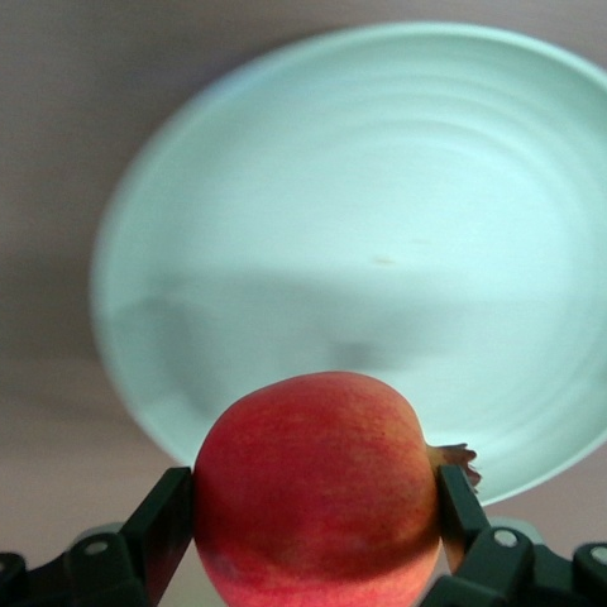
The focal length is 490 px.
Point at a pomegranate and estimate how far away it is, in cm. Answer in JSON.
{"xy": [315, 498], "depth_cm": 12.3}
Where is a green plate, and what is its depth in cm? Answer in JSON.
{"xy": [439, 209], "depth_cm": 17.7}
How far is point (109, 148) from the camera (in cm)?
16.5
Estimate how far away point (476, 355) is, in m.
0.214
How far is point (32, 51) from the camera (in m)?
0.148
